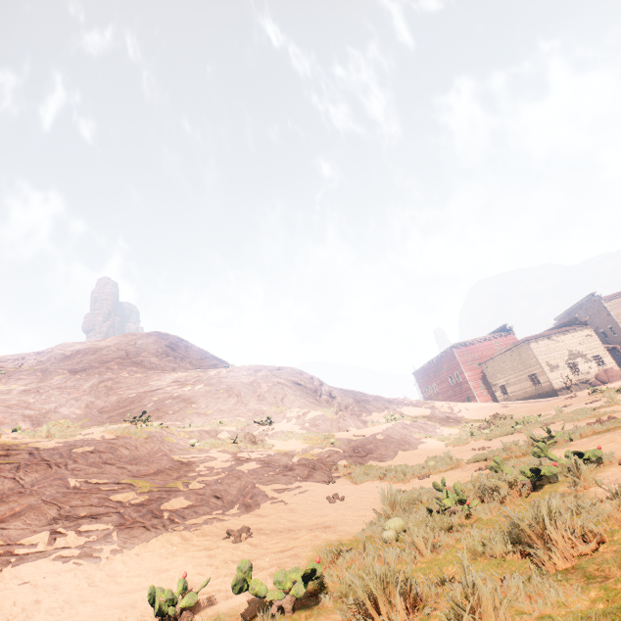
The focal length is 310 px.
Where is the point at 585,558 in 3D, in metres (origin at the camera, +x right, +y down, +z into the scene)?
(2.09, 1.90, 2.38)

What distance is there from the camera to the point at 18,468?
23.4 feet

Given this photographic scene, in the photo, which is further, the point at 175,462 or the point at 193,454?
the point at 193,454

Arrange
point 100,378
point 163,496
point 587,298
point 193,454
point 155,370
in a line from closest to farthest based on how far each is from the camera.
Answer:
point 163,496 → point 193,454 → point 100,378 → point 155,370 → point 587,298

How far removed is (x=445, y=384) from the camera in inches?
2145

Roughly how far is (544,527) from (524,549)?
25 cm

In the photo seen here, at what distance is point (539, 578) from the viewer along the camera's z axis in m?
2.14

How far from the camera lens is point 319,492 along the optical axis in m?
8.40

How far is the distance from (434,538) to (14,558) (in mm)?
6029

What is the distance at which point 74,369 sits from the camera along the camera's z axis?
84.0 feet

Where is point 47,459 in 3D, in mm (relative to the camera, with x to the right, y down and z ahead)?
(-6455, 3693, 7716)

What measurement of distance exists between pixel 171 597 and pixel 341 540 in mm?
2414

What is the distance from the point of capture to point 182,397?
20.2 metres

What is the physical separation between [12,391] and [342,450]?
21451 millimetres

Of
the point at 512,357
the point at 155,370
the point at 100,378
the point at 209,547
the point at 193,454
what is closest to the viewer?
the point at 209,547

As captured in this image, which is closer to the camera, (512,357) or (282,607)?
(282,607)

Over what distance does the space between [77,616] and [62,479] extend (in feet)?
15.6

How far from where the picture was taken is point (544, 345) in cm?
3921

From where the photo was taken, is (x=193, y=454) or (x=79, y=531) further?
(x=193, y=454)

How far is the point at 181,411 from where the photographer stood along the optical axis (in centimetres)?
1785

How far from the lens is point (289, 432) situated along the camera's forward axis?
14.4 m

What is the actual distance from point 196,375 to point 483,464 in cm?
2256

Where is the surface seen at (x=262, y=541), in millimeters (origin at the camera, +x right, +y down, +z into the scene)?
(-801, 3913, 5295)
